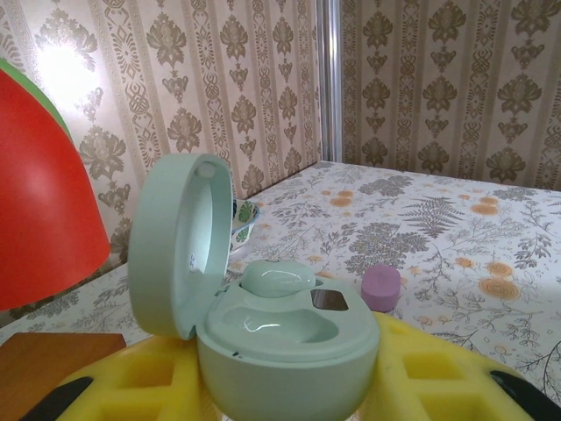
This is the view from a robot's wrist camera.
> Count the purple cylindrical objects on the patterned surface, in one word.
One
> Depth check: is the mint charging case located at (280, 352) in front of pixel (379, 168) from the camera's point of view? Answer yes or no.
Yes.
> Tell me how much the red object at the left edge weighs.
Can't tell from the photo.
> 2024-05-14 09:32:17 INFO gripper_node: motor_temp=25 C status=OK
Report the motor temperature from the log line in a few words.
25 C
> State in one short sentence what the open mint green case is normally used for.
It is used to store and charge wireless earbuds.
